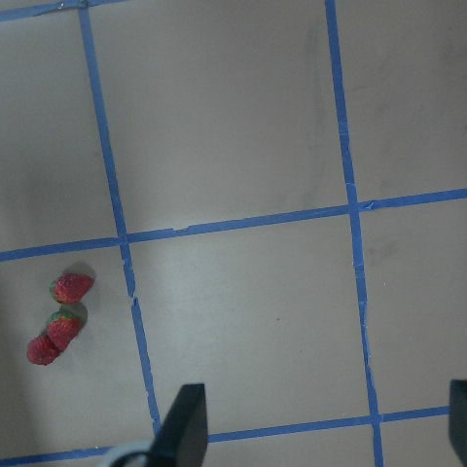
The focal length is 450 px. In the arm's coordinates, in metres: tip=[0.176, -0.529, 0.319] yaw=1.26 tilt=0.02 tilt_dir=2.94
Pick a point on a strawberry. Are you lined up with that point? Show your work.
Strawberry: at (68, 289)
Spot straight below the gripper: (306, 265)
Gap right in the picture ≈ -0.241 m
Gap up in the picture ≈ -0.015 m
Picture right, in the arm's axes = (cos(yaw), sin(yaw)) = (cos(1.26), sin(1.26)) = (0.306, 0.952)
Picture up, in the arm's axes = (-sin(yaw), cos(yaw)) = (-0.952, 0.306)
Move = gap right × picture right + gap up × picture up = -0.241 × (0.306, 0.952) + (-0.015) × (-0.952, 0.306) = (-0.059, -0.234) m
Goal = tip + move = (0.176, -0.529) + (-0.059, -0.234) = (0.117, -0.763) m
Length of the move = √((-0.059)² + (-0.234)²) = 0.241 m
Lined up (within 0.02 m)? 0.241 ≥ 0.02, so no
